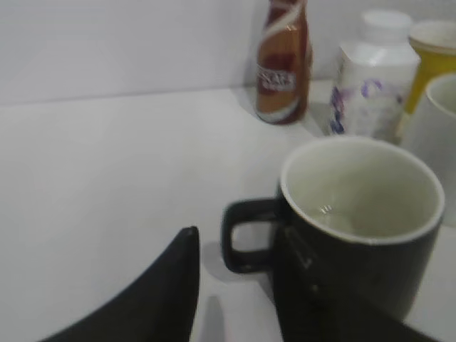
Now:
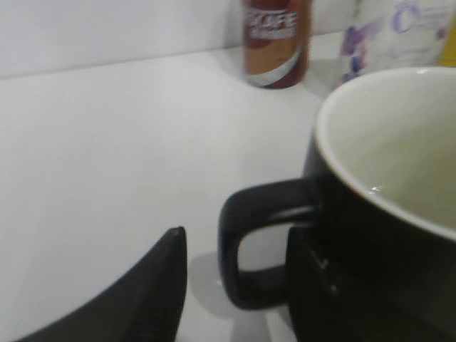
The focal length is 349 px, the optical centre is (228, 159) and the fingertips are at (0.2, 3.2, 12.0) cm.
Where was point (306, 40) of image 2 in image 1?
[304, 89]
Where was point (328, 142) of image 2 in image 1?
[286, 183]
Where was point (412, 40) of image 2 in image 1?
[378, 103]
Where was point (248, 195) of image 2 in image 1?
[239, 206]
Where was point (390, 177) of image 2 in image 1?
[338, 201]
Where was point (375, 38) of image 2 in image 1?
[350, 100]
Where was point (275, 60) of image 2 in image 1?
[279, 105]
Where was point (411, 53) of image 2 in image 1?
[378, 111]
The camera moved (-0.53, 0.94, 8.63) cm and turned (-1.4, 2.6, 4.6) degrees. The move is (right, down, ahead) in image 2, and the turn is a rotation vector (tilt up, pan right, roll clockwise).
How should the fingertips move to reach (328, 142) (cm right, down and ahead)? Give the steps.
In image 1: (286, 183)
Lens distortion: small
Without the rotation = (286, 183) rotated by (1.4, -2.6, -4.6) degrees = (271, 170)
Disparity in x = 271 − 328 = -57 px
Pixels from centre = 271 − 228 = 43 px
Depth = (focal length × move right − pixels from centre × move ahead) / disparity = (349 × (-0.53) − 43 × 8.63) / (-57) = (-184.97 − 371.09) / (-57) = -556.06 / (-57) = 9.8 cm
Right of the camera = (x − centre x) × depth / focal length = (328 − 228) × 9.8 / 349 = 2.8 cm
Down from the camera = (y − centre y) × depth / focal length = (142 − 159) × 9.8 / 349 = -0.5 cm
From the fingertips = (right, down, depth) − fingertips = (2.8, -0.5, 9.8) − (0.2, 3.2, 12.0) = (2.6, -3.7, -2.2) cm
Would the fingertips close on that exact spot? no
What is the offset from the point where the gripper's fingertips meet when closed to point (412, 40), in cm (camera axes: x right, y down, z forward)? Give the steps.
In image 1: (378, 103)
Lens distortion: small
Without the rotation = (378, 103) rotated by (1.4, -2.6, -4.6) degrees = (355, 84)
Disparity in x = 355 − 412 = -57 px
Pixels from centre = 355 − 228 = 127 px
Depth = (focal length × move right − pixels from centre × move ahead) / disparity = (349 × (-0.53) − 127 × 8.63) / (-57) = (-184.97 − 1096.01) / (-57) = -1280.98 / (-57) = 22.5 cm
Right of the camera ≈ 11.8 cm
Down from the camera ≈ -7.5 cm
From the fingertips = (right, down, depth) − fingertips = (11.8, -7.5, 22.5) − (0.2, 3.2, 12.0) = (11.6, -10.7, 10.5) cm
Would the fingertips close on that exact spot? no
